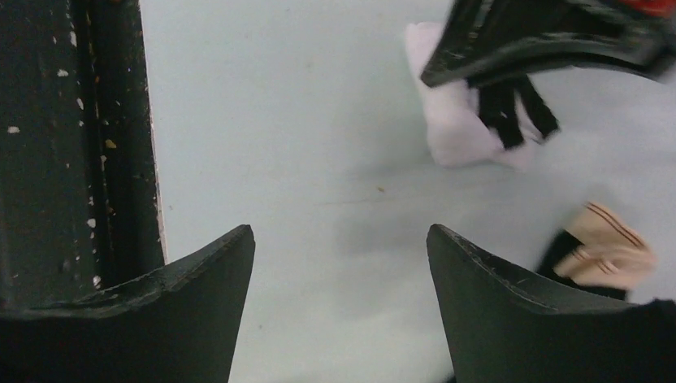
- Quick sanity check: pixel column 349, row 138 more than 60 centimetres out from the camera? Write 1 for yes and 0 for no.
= 0
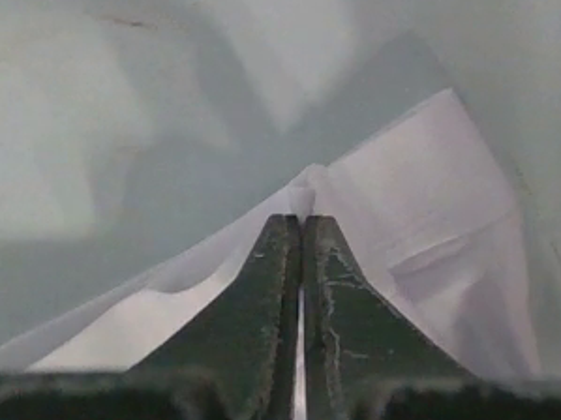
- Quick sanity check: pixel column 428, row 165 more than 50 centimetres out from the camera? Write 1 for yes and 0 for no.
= 0
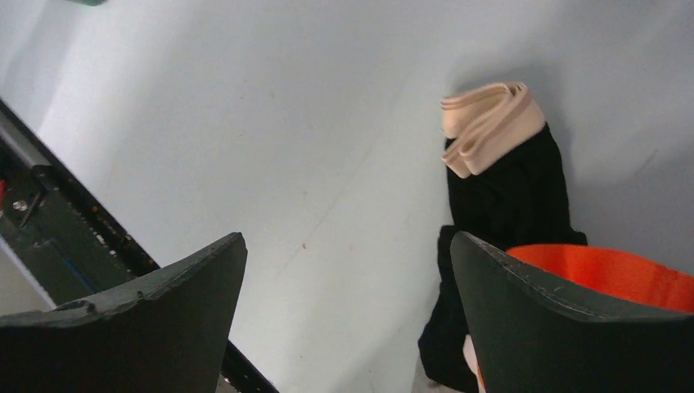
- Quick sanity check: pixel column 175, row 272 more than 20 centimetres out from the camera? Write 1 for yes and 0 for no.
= 0
